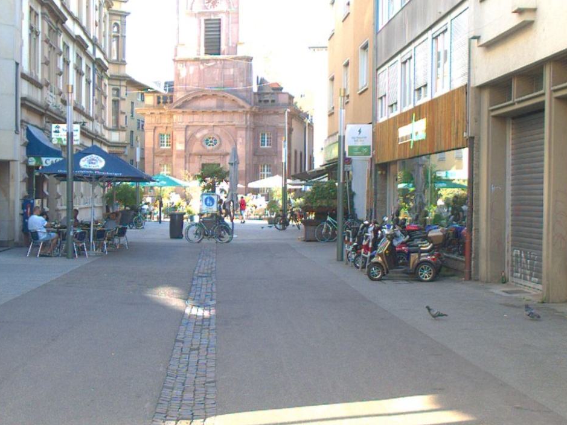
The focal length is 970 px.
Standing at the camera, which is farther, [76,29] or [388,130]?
[76,29]

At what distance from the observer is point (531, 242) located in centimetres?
1820

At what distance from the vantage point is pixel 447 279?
20.1 m

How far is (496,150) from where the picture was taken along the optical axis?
63.2 feet

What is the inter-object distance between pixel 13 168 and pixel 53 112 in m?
6.01

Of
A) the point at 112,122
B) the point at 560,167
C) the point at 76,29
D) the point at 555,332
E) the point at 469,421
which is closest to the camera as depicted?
the point at 469,421

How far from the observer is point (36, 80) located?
107 ft

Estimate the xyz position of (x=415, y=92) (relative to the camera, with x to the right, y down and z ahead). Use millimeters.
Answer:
(3407, -2967, 25572)

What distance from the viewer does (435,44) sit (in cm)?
2351

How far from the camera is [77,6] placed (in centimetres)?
4278

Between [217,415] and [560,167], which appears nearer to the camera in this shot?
[217,415]

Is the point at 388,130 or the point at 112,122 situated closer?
the point at 388,130

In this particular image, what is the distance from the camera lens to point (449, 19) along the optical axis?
71.7ft

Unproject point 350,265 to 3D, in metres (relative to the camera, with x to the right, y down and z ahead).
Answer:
(1.61, 1.23, 23.83)

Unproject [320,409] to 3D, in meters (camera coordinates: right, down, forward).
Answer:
(0.28, 1.45, 7.60)

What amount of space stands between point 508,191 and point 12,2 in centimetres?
1573

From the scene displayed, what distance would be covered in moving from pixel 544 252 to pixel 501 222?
11.4 ft

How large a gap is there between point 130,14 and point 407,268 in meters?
40.9

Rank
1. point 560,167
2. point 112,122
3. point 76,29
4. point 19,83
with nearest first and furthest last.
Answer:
point 560,167 → point 19,83 → point 76,29 → point 112,122

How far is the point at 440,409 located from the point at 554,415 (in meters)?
0.84

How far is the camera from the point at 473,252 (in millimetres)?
19857

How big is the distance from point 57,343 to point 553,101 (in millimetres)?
8978

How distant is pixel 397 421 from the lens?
7175 mm
